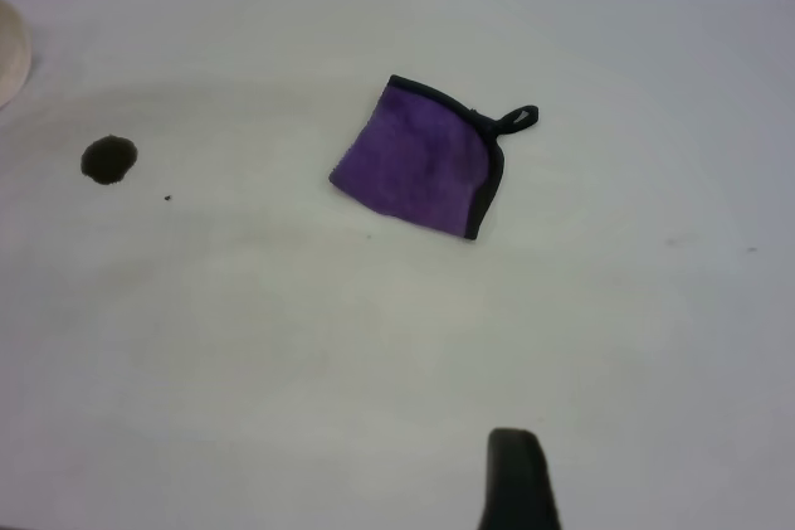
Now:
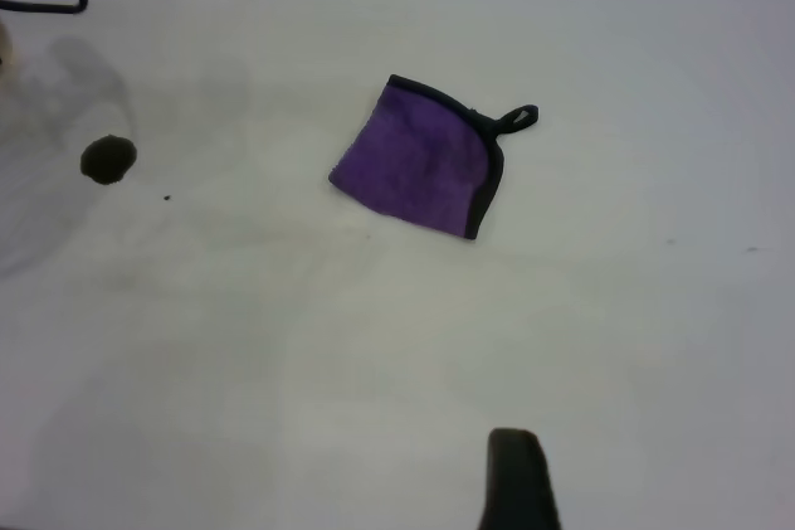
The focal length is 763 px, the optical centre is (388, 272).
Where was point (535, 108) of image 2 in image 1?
[535, 109]
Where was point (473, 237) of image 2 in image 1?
[473, 237]
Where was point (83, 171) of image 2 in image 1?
[83, 171]
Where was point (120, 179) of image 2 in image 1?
[120, 179]
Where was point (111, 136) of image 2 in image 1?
[112, 136]
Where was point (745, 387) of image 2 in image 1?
[745, 387]
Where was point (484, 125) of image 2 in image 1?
[485, 125]
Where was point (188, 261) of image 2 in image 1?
[188, 260]
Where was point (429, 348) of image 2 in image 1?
[429, 348]
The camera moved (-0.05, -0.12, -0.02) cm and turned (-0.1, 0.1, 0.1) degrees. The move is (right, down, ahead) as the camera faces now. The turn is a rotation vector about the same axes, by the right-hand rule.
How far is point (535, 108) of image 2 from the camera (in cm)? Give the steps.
Same point in image 1: (535, 109)
Lens distortion: small
Corrected for the turn = (535, 109) rotated by (0.1, -0.1, -0.1) degrees = (533, 107)
Shift in x = 533 - 535 = -2 px, too small to triangulate
Estimated depth ≈ 62.3 cm
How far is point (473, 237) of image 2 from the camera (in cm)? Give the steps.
Same point in image 1: (473, 237)
Lens distortion: small
Corrected for the turn = (473, 237) rotated by (0.1, -0.1, -0.1) degrees = (472, 236)
Shift in x = 472 - 473 = -1 px, too small to triangulate
Estimated depth ≈ 55.9 cm
